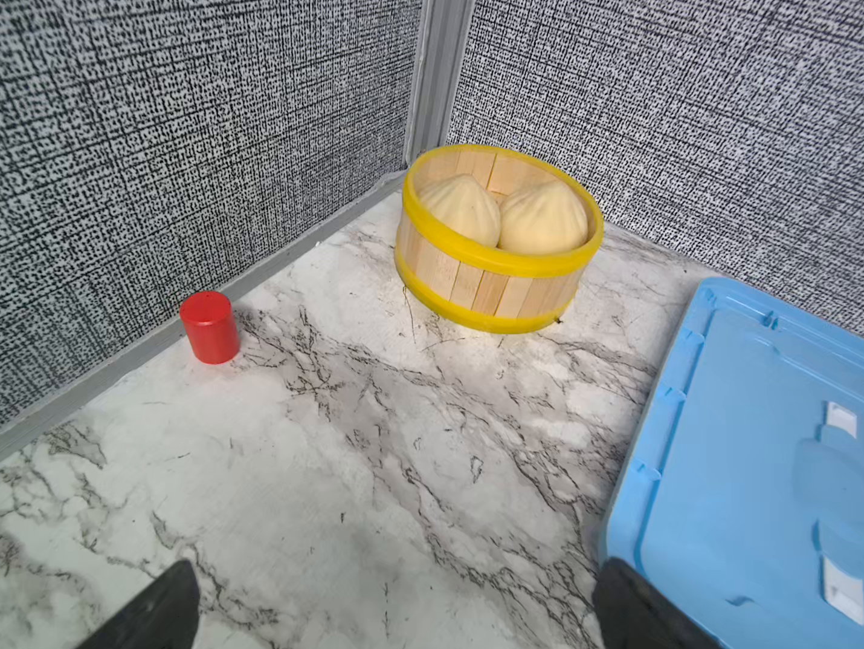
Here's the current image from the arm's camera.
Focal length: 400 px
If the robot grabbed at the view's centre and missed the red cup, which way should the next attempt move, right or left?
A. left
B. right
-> A
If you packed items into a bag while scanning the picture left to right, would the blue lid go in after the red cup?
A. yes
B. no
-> A
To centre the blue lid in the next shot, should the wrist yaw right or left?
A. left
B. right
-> B
